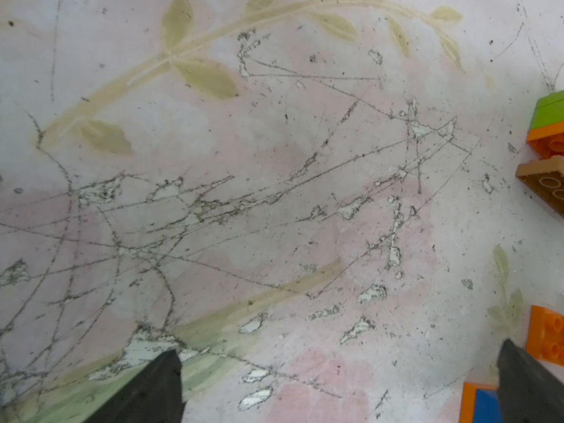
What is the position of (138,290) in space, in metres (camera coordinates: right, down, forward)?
(-0.057, 0.030, 0.153)

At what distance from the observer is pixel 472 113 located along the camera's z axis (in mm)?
204

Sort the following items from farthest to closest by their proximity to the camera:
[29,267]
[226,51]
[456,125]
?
[456,125]
[226,51]
[29,267]

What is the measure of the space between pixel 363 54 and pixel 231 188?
0.106m

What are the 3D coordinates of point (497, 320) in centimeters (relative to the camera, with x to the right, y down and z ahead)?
(14.2, 6.8, 20.2)

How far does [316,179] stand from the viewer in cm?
17.4

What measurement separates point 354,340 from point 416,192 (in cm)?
8.7

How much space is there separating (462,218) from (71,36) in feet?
0.721

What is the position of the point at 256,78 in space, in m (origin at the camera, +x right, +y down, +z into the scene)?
(-0.012, -0.063, 0.167)

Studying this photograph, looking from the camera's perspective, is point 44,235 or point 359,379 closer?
point 44,235

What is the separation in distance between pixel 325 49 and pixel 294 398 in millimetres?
169

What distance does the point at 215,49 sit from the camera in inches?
6.41

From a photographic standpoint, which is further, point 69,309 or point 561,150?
point 561,150

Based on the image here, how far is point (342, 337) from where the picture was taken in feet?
0.572

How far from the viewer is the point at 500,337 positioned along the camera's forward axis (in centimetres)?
20.2

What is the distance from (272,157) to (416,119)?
95mm

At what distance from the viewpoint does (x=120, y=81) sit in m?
0.153

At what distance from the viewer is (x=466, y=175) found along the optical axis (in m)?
0.201

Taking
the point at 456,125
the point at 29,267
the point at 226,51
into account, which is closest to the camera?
the point at 29,267

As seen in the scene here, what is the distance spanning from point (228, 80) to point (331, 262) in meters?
0.100

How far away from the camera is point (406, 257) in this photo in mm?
186

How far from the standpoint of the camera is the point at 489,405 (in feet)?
0.581
